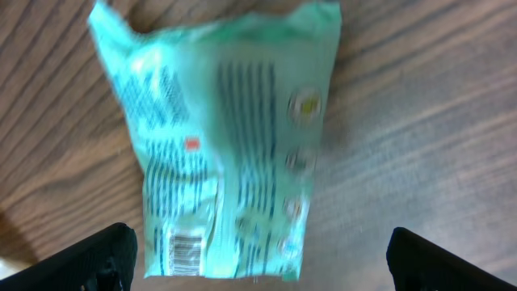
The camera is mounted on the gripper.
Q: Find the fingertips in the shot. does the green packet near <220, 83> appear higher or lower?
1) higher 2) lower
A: 1
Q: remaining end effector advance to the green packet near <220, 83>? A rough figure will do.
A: 1 cm
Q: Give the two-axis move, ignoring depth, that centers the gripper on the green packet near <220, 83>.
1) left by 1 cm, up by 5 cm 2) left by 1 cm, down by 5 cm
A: 1
